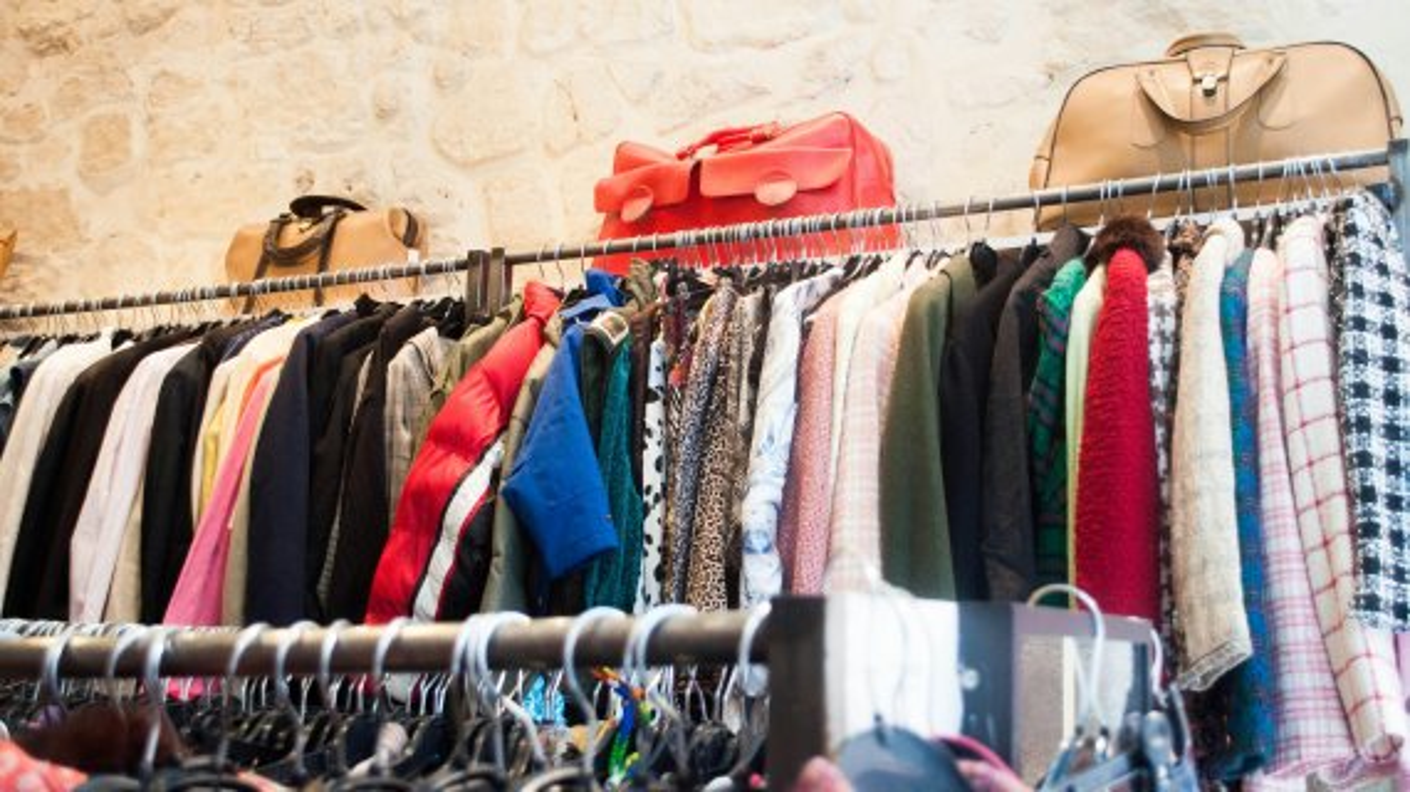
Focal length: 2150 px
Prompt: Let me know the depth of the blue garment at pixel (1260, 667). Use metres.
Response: About 2.63 m from the camera.

